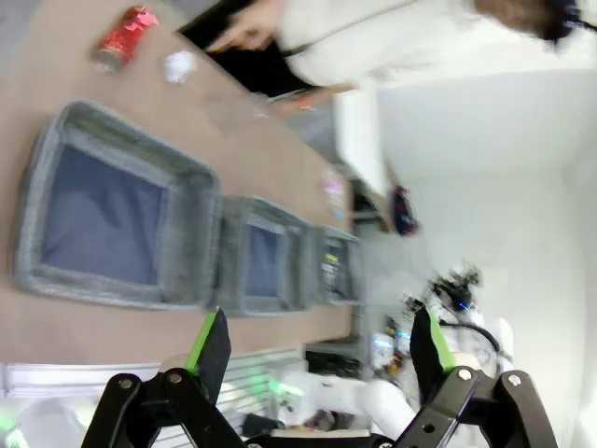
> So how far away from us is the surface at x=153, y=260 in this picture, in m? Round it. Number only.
0.50
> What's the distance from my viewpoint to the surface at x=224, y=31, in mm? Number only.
771
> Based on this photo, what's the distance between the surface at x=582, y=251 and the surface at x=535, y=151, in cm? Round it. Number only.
110
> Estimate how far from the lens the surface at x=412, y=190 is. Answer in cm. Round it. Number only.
351
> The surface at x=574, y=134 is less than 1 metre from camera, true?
No
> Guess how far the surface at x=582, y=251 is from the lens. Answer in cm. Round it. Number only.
249
